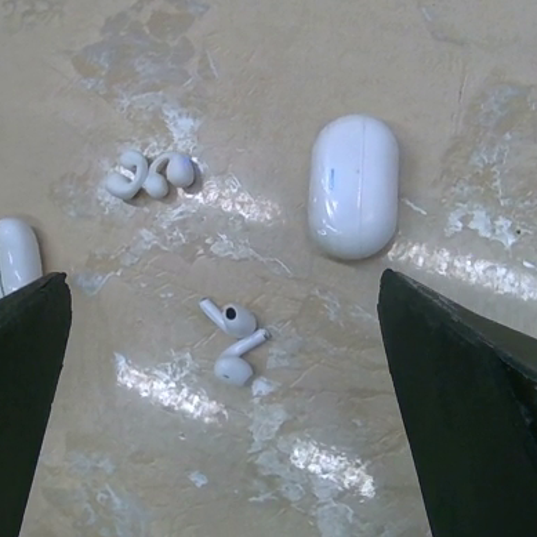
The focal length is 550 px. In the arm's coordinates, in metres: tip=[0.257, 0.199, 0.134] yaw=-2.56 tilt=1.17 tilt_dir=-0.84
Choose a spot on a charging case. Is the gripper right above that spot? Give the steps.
Charging case: pixel (352, 182)
Where the gripper would land: (309, 319)
Offset right in the picture ≈ 0.027 m
Offset up in the picture ≈ 0.057 m
Picture right, in the arm's axes = (cos(yaw), sin(yaw)) = (cos(-2.56), sin(-2.56)) = (-0.836, -0.549)
Picture up, in the arm's axes = (-sin(yaw), cos(yaw)) = (0.549, -0.836)
Move = offset right × picture right + offset up × picture up = 0.027 × (-0.836, -0.549) + 0.057 × (0.549, -0.836) = (0.009, -0.062) m
New position = tip + move = (0.257, 0.199) + (0.009, -0.062) = (0.266, 0.137) m
Distance to move = √(0.009² + (-0.062)²) = 0.063 m
Lined up (within 0.02 m)? 0.063 ≥ 0.02, so no
